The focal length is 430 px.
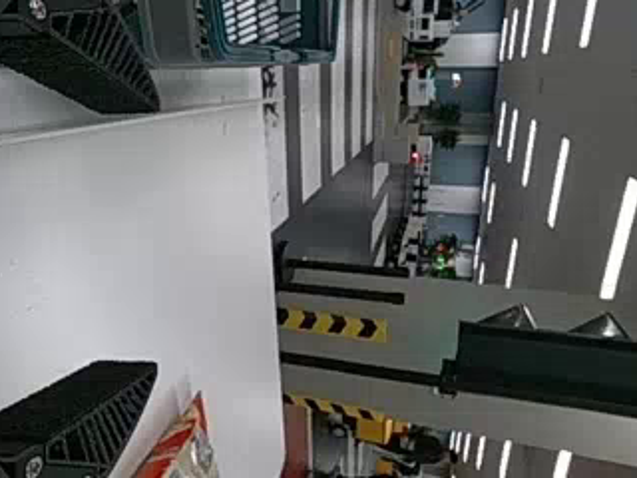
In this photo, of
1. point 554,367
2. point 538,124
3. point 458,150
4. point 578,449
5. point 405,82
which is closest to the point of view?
point 554,367

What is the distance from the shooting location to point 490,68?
13676 millimetres

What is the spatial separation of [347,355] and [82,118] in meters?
2.57

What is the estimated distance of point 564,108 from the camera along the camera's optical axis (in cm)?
610.4

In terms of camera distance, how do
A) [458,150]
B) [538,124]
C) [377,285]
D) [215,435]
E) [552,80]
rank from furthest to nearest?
1. [458,150]
2. [538,124]
3. [552,80]
4. [377,285]
5. [215,435]

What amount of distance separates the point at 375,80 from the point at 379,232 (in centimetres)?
293.0

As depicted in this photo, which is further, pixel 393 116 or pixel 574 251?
pixel 393 116

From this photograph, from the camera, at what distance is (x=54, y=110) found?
33.2 cm

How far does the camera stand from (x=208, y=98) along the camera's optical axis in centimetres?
54.7

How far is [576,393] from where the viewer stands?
165.8 cm

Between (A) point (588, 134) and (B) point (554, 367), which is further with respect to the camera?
(A) point (588, 134)

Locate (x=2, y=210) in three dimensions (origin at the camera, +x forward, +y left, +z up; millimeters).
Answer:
(297, 218, 20)

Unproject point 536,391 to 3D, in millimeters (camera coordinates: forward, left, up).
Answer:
(1659, -844, -590)

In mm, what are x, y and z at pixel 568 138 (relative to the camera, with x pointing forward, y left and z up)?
(5759, -3368, 1359)

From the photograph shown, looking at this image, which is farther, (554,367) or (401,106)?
(401,106)

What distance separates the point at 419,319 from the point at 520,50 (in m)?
9.62

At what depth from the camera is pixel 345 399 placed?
9.376 feet

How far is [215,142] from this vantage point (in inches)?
22.51

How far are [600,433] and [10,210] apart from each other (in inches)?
119.30

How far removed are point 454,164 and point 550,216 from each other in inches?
362.99

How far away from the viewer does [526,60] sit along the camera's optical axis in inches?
361.11

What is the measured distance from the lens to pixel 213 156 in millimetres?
571

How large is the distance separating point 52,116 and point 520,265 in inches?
334.61
